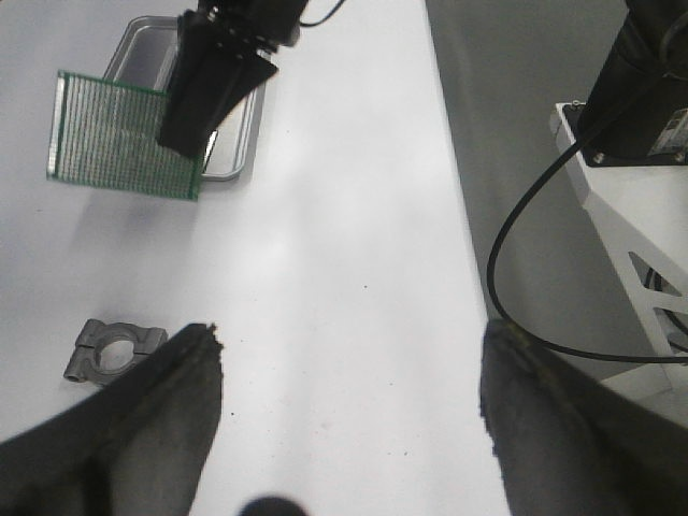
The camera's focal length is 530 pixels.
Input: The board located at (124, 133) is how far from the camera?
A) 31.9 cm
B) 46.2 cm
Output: A
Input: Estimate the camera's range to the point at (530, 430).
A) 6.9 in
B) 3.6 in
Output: B
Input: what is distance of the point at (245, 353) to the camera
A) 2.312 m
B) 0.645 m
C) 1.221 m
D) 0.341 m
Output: D
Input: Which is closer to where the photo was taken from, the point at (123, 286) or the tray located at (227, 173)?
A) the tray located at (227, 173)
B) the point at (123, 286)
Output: B
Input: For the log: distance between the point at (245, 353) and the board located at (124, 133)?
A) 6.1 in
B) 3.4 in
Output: A
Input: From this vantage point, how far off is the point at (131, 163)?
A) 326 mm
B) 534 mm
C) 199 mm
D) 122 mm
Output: A
